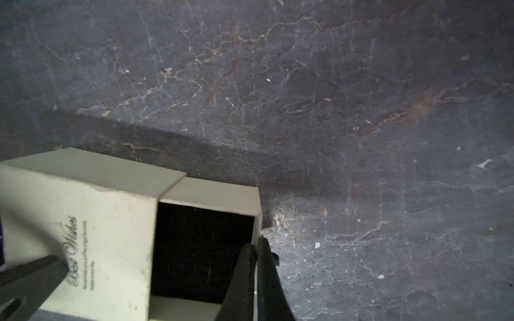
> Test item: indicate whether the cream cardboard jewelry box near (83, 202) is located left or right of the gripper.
left
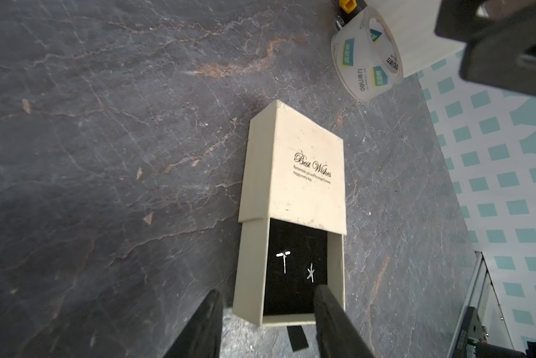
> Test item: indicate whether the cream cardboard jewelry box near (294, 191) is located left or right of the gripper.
right
